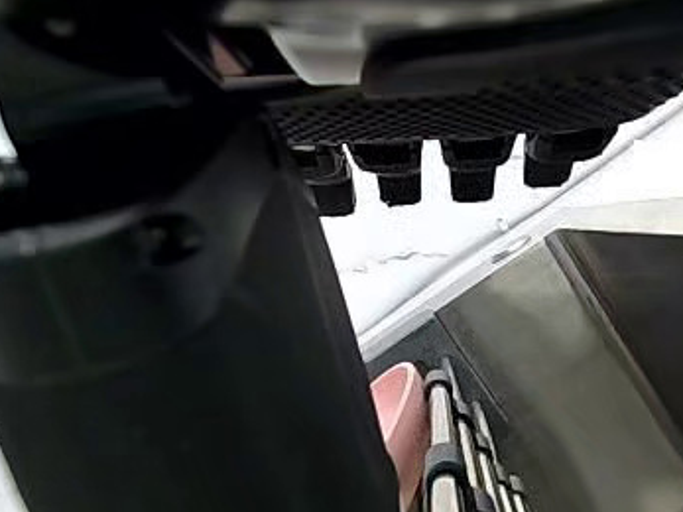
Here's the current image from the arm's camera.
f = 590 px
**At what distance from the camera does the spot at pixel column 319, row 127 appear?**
78 mm

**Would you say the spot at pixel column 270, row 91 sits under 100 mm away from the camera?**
yes

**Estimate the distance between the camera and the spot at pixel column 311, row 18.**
54 mm

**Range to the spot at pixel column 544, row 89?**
65 mm

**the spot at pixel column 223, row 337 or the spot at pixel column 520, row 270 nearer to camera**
the spot at pixel column 223, row 337

